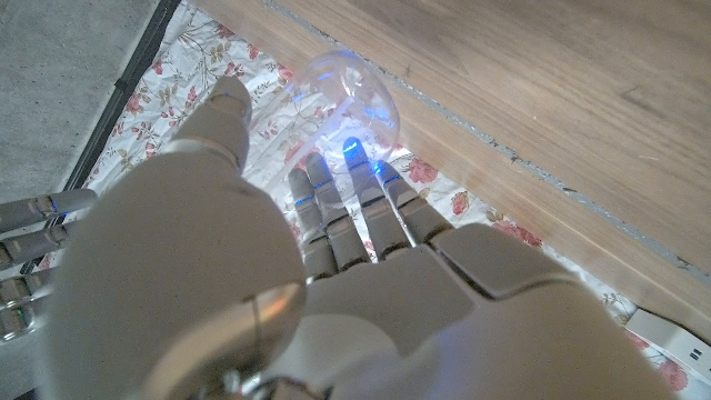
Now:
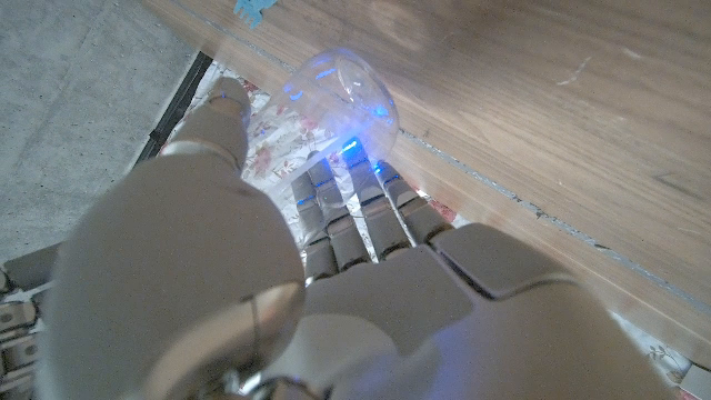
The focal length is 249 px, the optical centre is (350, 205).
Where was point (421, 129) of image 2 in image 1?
[402, 66]
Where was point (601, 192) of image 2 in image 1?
[572, 123]
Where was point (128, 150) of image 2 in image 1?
[91, 101]
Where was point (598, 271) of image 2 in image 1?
[565, 220]
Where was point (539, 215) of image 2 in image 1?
[513, 159]
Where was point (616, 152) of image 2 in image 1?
[588, 68]
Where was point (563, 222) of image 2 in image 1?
[536, 166]
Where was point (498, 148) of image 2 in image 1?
[476, 80]
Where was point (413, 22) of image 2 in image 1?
out of view
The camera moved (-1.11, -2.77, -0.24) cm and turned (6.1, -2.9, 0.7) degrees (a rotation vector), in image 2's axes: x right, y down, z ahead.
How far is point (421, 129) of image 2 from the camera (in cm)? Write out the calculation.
Same point in image 1: (402, 66)
Lens distortion: small, but non-square pixels can throw off triangulation
Depth ≈ 25.6 cm
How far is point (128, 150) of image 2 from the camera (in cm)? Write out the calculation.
Same point in image 1: (91, 101)
Lens distortion: small, but non-square pixels can throw off triangulation
Depth ≈ 74.2 cm
